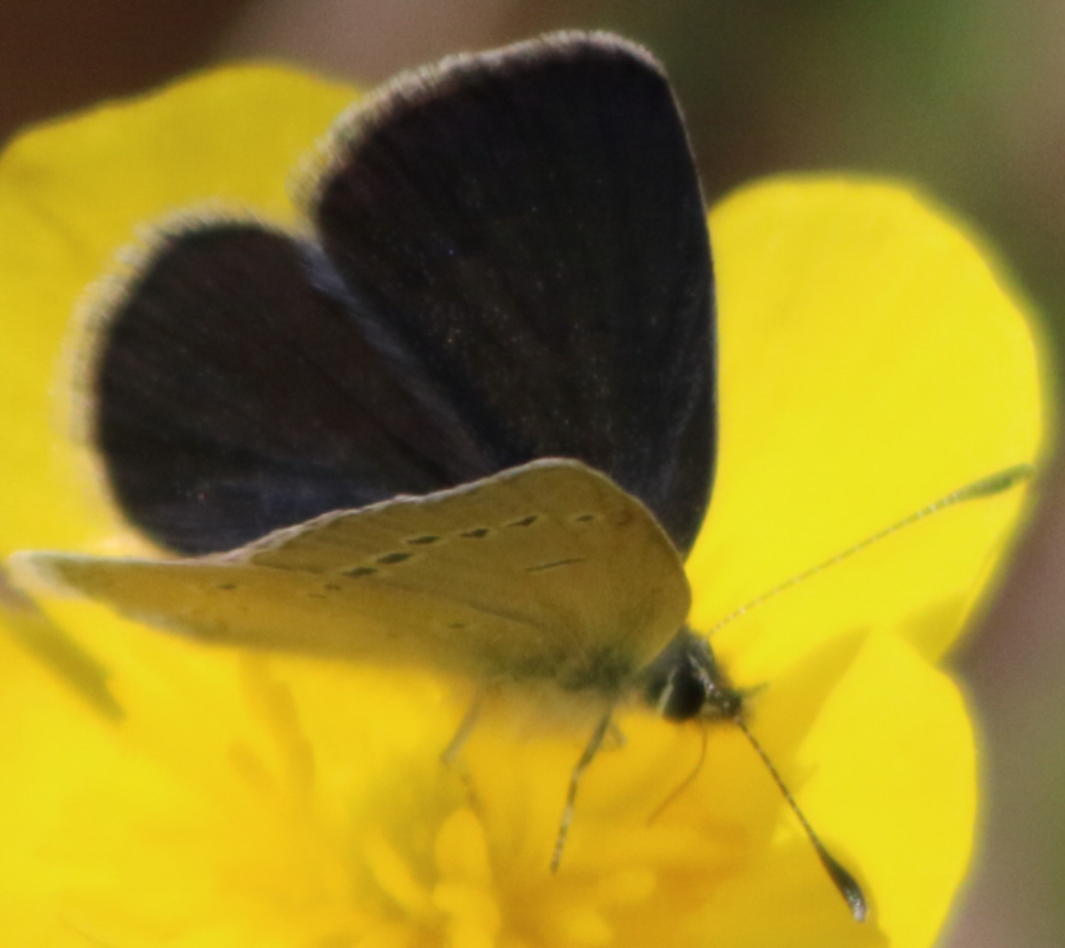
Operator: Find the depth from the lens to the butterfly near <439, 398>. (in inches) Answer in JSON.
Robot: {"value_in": 1.5}
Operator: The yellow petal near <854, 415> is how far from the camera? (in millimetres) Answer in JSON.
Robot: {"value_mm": 39}
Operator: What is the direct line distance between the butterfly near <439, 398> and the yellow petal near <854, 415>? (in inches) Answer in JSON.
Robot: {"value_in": 0.3}
